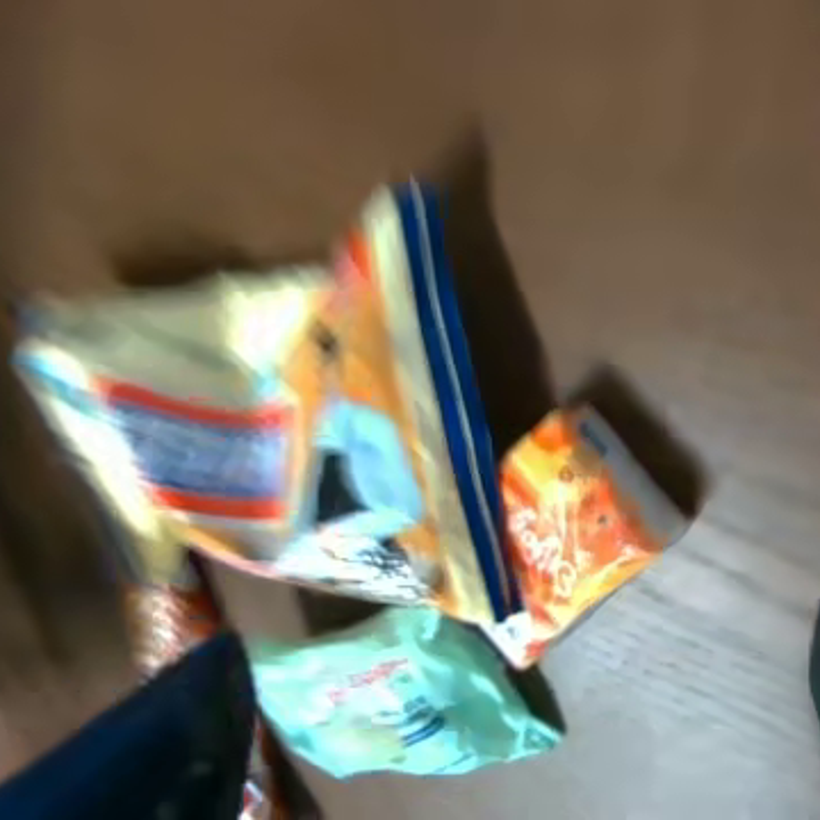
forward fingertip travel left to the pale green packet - 5 in
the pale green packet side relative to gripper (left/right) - left
